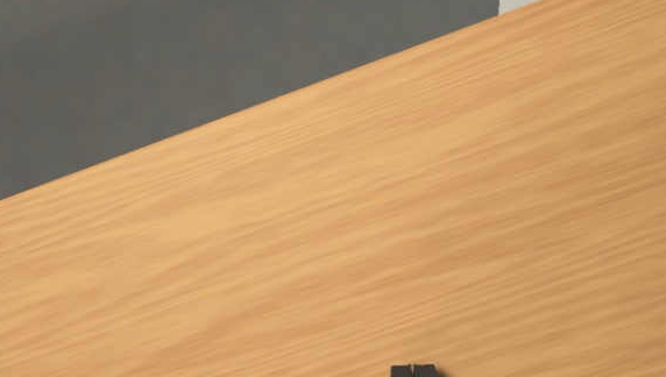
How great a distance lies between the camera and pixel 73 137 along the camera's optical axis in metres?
0.800

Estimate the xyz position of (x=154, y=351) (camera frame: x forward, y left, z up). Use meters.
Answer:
(0.195, 0.058, -0.054)

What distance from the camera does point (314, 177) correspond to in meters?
0.193

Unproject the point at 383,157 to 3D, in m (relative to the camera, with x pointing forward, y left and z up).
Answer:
(0.189, -0.017, 0.010)

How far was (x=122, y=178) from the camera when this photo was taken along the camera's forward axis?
0.691ft

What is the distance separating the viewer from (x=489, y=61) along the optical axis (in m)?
0.186

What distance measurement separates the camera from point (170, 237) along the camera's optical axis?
202mm

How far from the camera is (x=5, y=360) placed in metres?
0.208

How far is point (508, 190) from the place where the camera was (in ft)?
0.580

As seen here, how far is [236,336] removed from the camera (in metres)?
0.189

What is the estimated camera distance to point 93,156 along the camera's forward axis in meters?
0.872

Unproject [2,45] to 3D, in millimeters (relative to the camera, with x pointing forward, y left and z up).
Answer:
(582, 316, 137)
